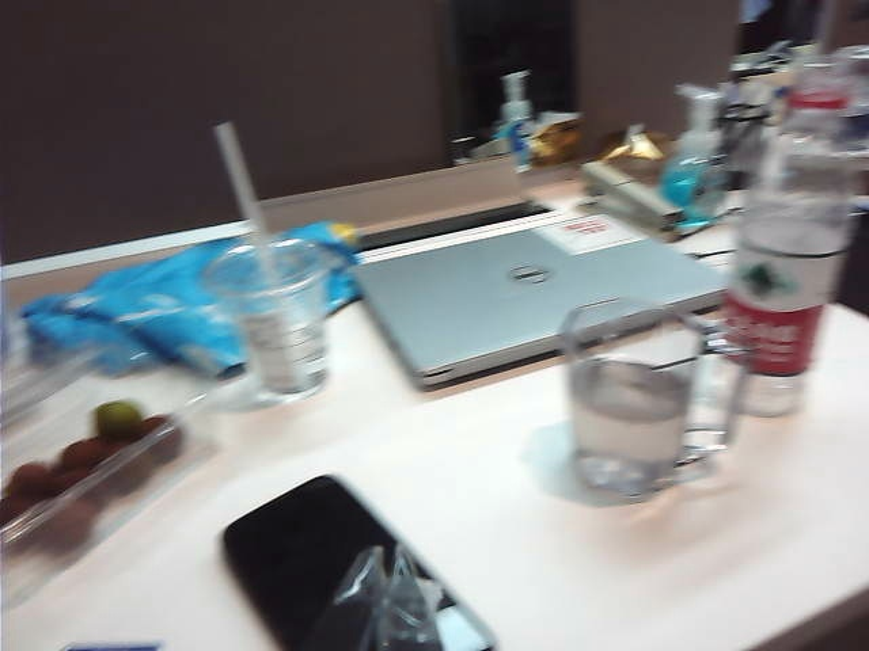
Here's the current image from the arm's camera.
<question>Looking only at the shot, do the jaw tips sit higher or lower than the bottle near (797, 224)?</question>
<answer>lower</answer>
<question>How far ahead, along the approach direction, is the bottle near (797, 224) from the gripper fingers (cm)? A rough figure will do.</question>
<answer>29 cm</answer>
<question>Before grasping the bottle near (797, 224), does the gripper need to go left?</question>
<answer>no</answer>
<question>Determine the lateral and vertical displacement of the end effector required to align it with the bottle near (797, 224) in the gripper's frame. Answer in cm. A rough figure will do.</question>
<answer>right by 22 cm, then down by 5 cm</answer>
